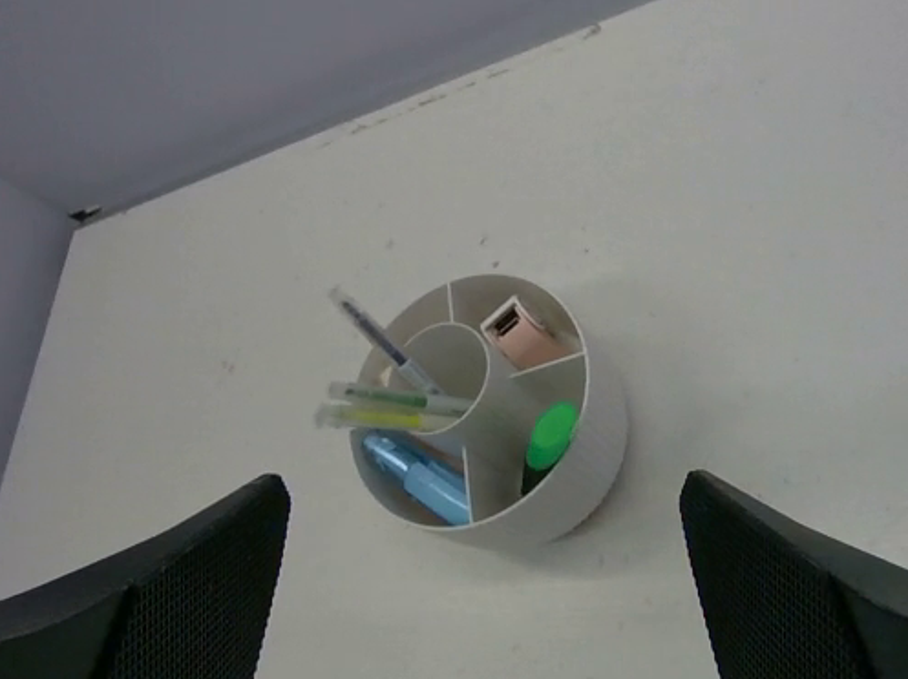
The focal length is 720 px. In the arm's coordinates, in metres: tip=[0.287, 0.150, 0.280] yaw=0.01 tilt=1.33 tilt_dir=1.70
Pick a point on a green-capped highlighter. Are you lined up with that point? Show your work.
Green-capped highlighter: at (550, 437)
Going straight down, the gripper lands at: (734, 616)
Offset right in the image ≈ -0.067 m
Offset up in the image ≈ 0.086 m
Image right, in the arm's axes = (cos(yaw), sin(yaw)) = (cos(0.01), sin(0.01)) = (1.000, 0.010)
Image up, in the arm's axes = (-sin(yaw), cos(yaw)) = (-0.010, 1.000)
Move = offset right * image right + offset up * image up = -0.067 * (1.000, 0.010) + 0.086 * (-0.010, 1.000) = (-0.068, 0.085) m
New position = tip + move = (0.287, 0.150) + (-0.068, 0.085) = (0.219, 0.235) m
Length of the move = sqrt((-0.068)^2 + 0.085^2) = 0.109 m
Lined up (within 0.02 m)? 0.109 >= 0.02, so no
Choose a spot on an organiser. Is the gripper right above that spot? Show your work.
Organiser: at (596, 468)
Going straight down, the gripper lands at: (734, 616)
Offset right in the image ≈ -0.051 m
Offset up in the image ≈ 0.074 m
Image right, in the arm's axes = (cos(yaw), sin(yaw)) = (cos(0.01), sin(0.01)) = (1.000, 0.010)
Image up, in the arm's axes = (-sin(yaw), cos(yaw)) = (-0.010, 1.000)
Move = offset right * image right + offset up * image up = -0.051 * (1.000, 0.010) + 0.074 * (-0.010, 1.000) = (-0.052, 0.073) m
New position = tip + move = (0.287, 0.150) + (-0.052, 0.073) = (0.235, 0.223) m
Length of the move = sqrt((-0.052)^2 + 0.073^2) = 0.090 m
Lined up (within 0.02 m)? 0.090 >= 0.02, so no
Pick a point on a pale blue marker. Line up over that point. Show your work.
Pale blue marker: at (422, 477)
Going straight down, the gripper lands at: (734, 616)
Offset right in the image ≈ -0.141 m
Offset up in the image ≈ 0.073 m
Image right, in the arm's axes = (cos(yaw), sin(yaw)) = (cos(0.01), sin(0.01)) = (1.000, 0.010)
Image up, in the arm's axes = (-sin(yaw), cos(yaw)) = (-0.010, 1.000)
Move = offset right * image right + offset up * image up = -0.141 * (1.000, 0.010) + 0.073 * (-0.010, 1.000) = (-0.142, 0.072) m
New position = tip + move = (0.287, 0.150) + (-0.142, 0.072) = (0.145, 0.222) m
Length of the move = sqrt((-0.142)^2 + 0.072^2) = 0.159 m
Lined up to begin with (within 0.02 m)? 0.159 >= 0.02, so no
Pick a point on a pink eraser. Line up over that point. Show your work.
Pink eraser: at (519, 329)
Going straight down, the gripper lands at: (734, 616)
Offset right in the image ≈ -0.079 m
Offset up in the image ≈ 0.147 m
Image right, in the arm's axes = (cos(yaw), sin(yaw)) = (cos(0.01), sin(0.01)) = (1.000, 0.010)
Image up, in the arm's axes = (-sin(yaw), cos(yaw)) = (-0.010, 1.000)
Move = offset right * image right + offset up * image up = -0.079 * (1.000, 0.010) + 0.147 * (-0.010, 1.000) = (-0.080, 0.146) m
New position = tip + move = (0.287, 0.150) + (-0.080, 0.146) = (0.207, 0.296) m
Length of the move = sqrt((-0.080)^2 + 0.146^2) = 0.166 m
Lined up to begin with (within 0.02 m)? 0.166 >= 0.02, so no
